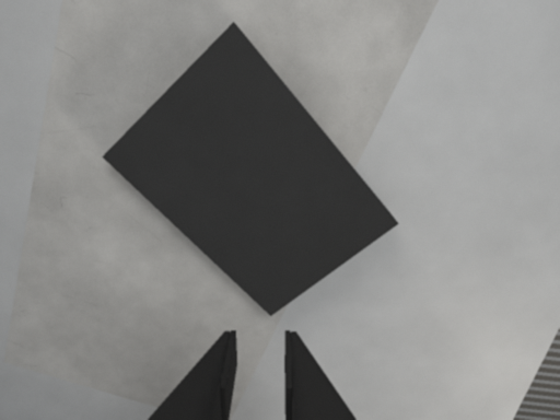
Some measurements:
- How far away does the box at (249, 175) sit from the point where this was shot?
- 9.0 inches
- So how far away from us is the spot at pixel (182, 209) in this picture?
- 9.4 inches
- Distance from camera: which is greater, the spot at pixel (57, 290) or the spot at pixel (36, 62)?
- the spot at pixel (57, 290)
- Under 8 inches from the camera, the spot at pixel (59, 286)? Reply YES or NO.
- NO
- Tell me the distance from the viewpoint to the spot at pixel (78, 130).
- 9.5 inches
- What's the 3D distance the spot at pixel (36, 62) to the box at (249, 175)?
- 6.1 inches
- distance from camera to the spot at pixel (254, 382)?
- 12.6 inches
